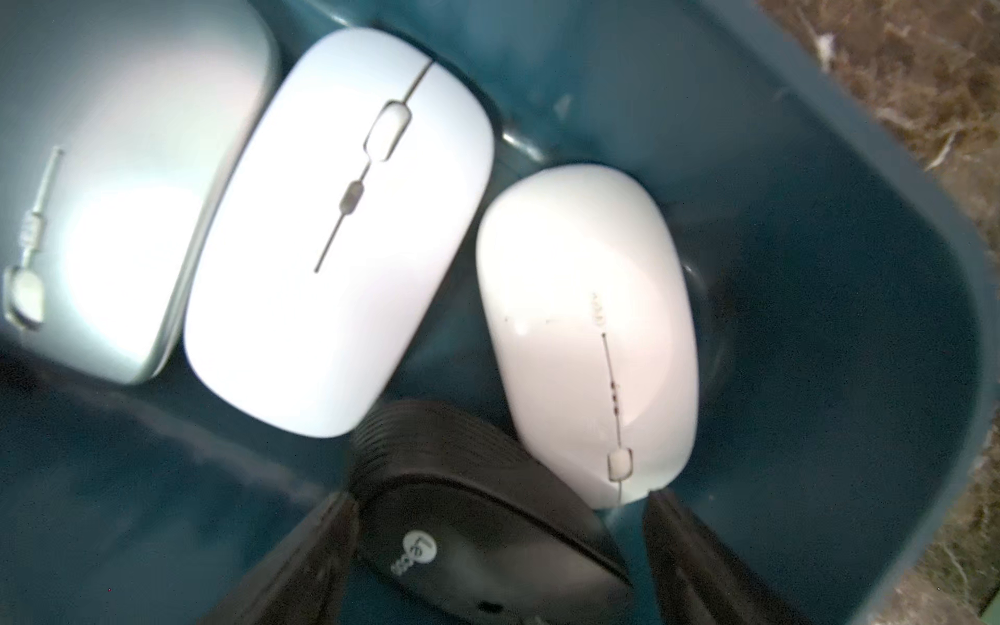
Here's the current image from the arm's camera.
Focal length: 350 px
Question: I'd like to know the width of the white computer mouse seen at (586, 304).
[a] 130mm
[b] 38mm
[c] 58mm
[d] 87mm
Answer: [c]

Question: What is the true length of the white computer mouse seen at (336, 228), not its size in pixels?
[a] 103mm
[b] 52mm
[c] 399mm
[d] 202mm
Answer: [a]

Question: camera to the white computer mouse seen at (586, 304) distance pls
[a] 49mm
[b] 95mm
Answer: [b]

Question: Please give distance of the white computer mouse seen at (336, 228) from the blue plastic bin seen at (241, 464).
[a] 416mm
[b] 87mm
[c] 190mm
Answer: [b]

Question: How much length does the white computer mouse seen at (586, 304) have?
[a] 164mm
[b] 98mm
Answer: [b]

